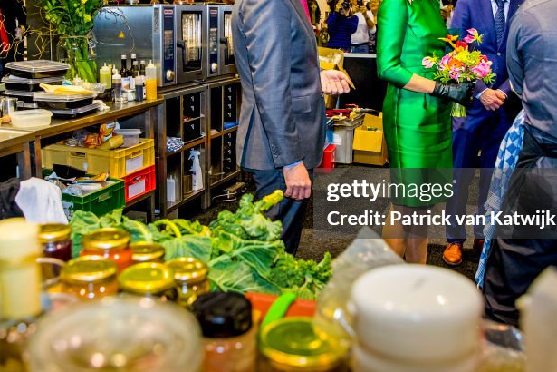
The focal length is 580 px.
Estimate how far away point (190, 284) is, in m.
0.92
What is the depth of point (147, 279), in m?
0.87
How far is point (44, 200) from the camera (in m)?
1.65
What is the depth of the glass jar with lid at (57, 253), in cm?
97.1
